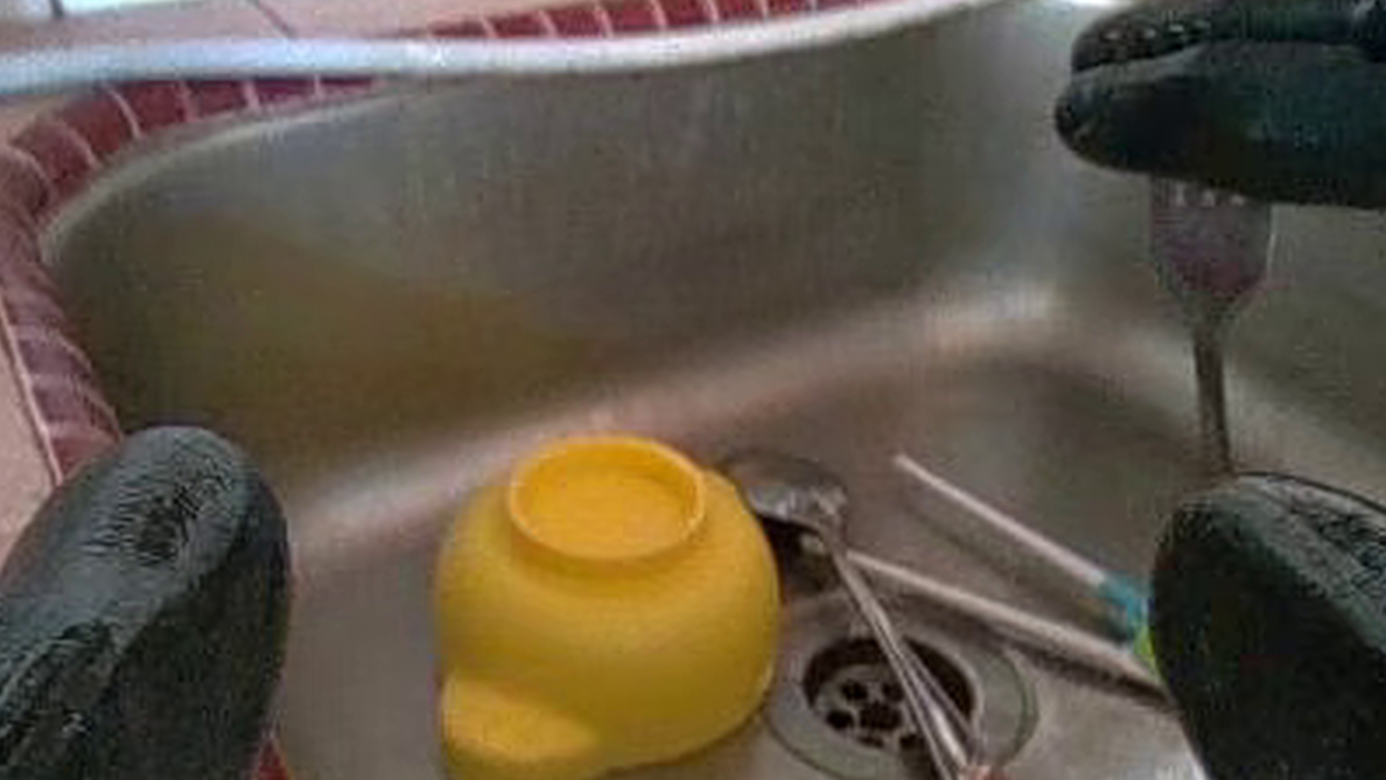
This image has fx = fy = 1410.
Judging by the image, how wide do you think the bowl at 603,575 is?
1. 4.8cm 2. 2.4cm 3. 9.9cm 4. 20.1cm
3
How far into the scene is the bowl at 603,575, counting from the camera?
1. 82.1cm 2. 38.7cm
2
